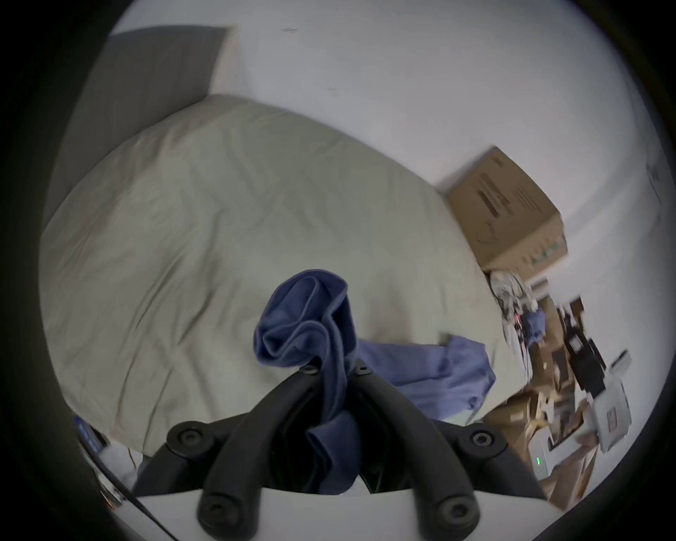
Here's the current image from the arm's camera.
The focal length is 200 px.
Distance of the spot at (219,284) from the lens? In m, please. Somewhere near 0.262 metres.
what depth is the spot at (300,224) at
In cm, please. Somewhere near 39.7 centimetres.
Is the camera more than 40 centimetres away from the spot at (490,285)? Yes
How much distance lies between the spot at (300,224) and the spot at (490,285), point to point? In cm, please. Around 92.1 centimetres.
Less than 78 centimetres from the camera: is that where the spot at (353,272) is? Yes
